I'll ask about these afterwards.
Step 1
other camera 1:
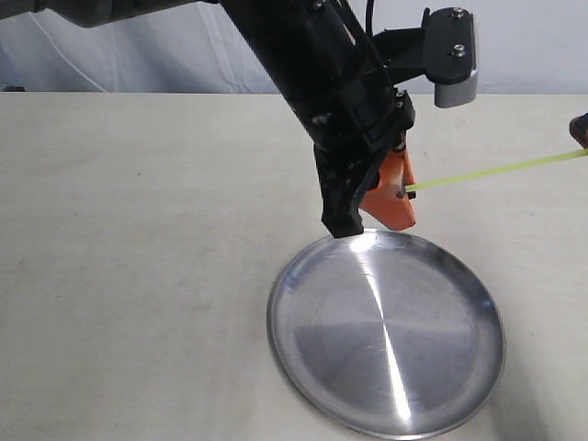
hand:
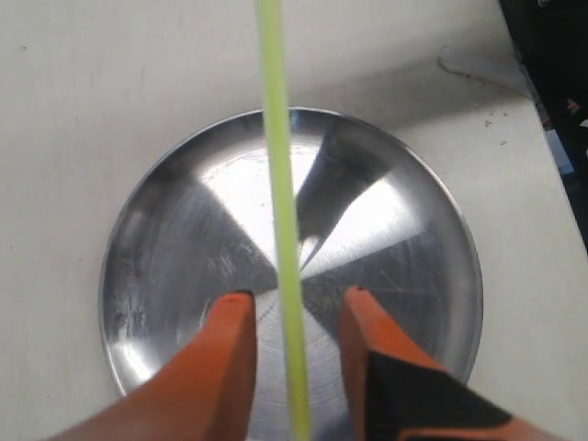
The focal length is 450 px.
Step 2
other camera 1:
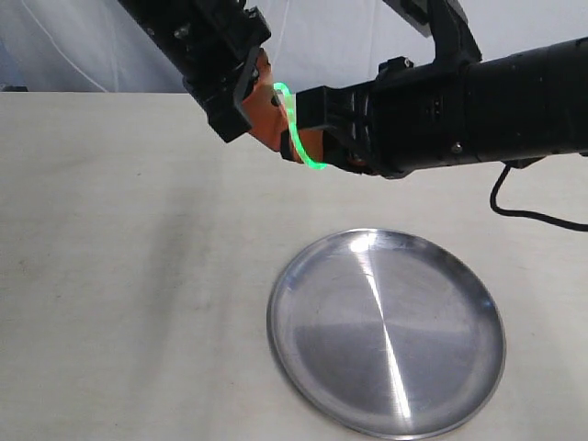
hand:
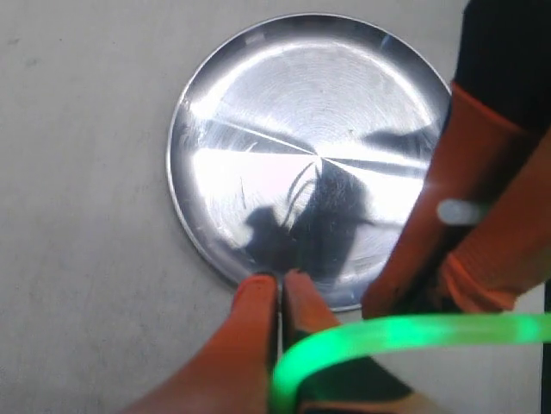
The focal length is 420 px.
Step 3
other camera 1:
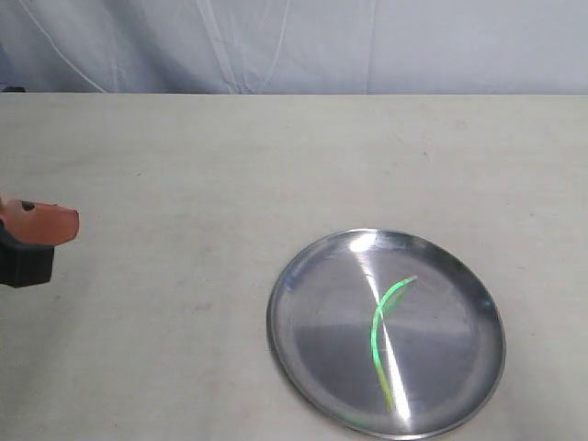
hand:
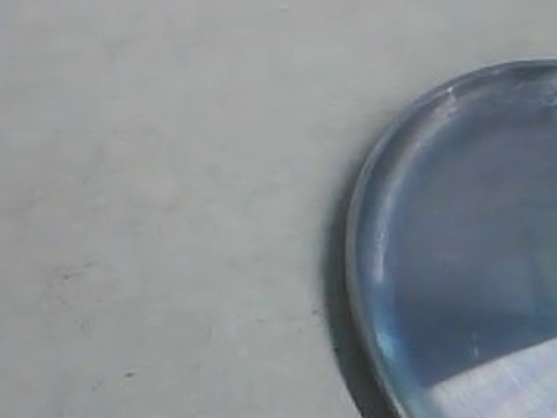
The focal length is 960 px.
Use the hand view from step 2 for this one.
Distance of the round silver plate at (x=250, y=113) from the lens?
Roughly 0.380 m from the viewpoint.
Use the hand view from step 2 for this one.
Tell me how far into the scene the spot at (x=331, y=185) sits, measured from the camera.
About 0.373 m.
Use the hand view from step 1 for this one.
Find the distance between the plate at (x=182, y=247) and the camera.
Somewhere near 0.334 m.
